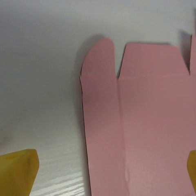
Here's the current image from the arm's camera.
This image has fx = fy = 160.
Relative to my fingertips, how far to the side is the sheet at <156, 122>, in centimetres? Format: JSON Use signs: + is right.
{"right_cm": 4.7}
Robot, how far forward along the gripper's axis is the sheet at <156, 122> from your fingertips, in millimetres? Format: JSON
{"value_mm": 76}
